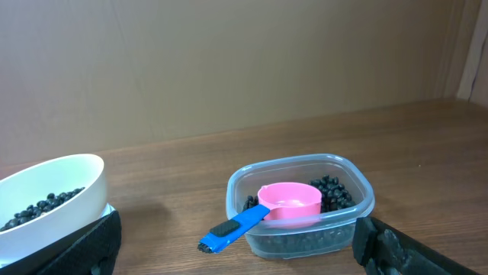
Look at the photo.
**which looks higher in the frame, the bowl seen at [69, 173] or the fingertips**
In the frame, the bowl seen at [69, 173] appears higher than the fingertips.

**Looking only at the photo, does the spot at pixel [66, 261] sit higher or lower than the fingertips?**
The spot at pixel [66, 261] is lower in the photo.

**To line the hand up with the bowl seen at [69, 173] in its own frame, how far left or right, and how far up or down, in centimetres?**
The alignment correction needed for the bowl seen at [69, 173] in the gripper frame is 27.7 cm left and 14.4 cm down.

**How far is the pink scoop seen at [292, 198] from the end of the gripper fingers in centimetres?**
The separation between the fingertips and the pink scoop seen at [292, 198] measures 23.3 cm.

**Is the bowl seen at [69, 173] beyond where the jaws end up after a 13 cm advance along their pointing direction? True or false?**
True.

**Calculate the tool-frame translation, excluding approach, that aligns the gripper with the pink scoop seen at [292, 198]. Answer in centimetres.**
To line the gripper up with the pink scoop seen at [292, 198] in its own frame, it should move 6.4 cm right and 13.1 cm down.

